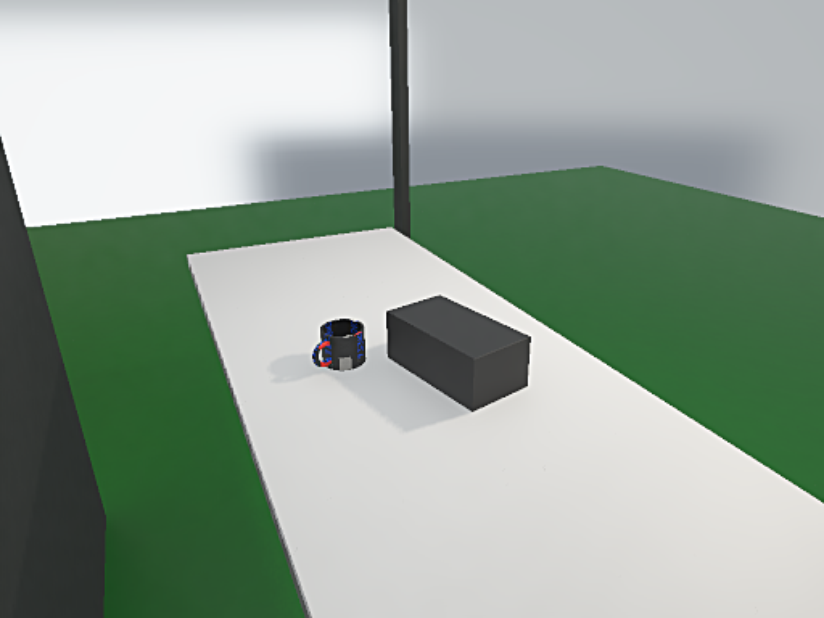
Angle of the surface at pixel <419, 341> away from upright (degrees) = 0 deg
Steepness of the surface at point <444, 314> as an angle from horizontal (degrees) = 0 deg
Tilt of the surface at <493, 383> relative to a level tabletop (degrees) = 90 deg
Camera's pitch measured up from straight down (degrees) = 67 deg
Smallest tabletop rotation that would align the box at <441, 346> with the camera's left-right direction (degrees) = 53 deg
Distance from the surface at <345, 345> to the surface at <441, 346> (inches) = 7 in
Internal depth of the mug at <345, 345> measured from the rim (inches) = 2 in
